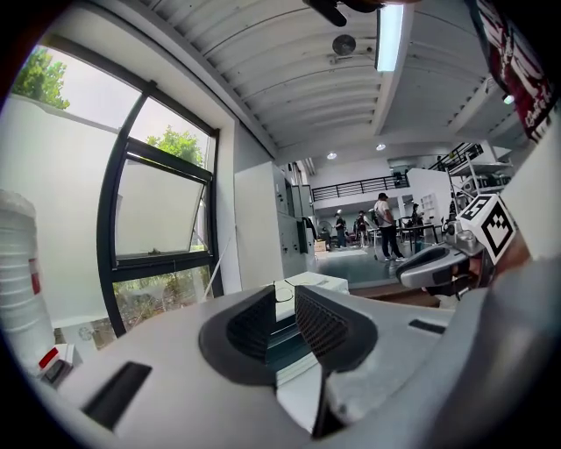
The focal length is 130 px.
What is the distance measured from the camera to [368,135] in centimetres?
178.5

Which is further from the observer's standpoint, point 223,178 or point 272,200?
point 223,178

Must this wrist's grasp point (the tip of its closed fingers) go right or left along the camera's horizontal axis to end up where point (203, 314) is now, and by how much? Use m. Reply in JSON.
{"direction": "left", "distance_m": 0.048}

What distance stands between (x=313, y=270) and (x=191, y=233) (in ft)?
5.52

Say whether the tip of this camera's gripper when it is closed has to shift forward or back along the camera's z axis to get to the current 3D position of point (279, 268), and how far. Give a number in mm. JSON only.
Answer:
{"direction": "forward", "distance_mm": 875}

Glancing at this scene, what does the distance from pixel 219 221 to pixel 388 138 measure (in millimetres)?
2880

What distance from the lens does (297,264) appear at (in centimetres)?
137.0

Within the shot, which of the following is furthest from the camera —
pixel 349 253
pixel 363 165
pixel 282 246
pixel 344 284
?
pixel 363 165

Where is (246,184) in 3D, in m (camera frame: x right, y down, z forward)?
(-0.325, -0.330, 1.148)

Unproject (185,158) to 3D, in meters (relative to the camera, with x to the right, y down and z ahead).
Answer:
(-0.958, -0.619, 1.058)

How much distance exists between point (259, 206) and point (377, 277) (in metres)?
2.35

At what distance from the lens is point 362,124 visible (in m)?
1.77

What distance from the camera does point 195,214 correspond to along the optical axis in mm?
1248

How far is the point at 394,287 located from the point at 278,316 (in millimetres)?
2144

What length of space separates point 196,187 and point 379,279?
294.3cm

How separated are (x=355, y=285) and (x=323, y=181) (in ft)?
17.44

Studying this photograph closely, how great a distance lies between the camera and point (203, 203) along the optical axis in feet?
4.08

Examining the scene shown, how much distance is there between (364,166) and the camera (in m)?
5.49

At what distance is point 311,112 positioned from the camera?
1.58 metres

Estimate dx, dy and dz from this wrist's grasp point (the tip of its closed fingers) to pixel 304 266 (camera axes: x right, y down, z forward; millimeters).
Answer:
(276, 535, 1551)

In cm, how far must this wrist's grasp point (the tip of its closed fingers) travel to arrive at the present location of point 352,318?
6.6

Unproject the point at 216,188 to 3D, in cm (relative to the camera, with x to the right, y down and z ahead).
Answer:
(-68.7, -33.6, 127.9)

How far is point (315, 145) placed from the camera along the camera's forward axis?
2150mm

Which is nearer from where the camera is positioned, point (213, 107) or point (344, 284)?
point (344, 284)

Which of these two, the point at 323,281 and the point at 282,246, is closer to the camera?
the point at 323,281

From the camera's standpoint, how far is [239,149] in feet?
4.47

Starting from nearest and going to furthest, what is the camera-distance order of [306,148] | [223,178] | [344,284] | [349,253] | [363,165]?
[344,284], [223,178], [306,148], [349,253], [363,165]
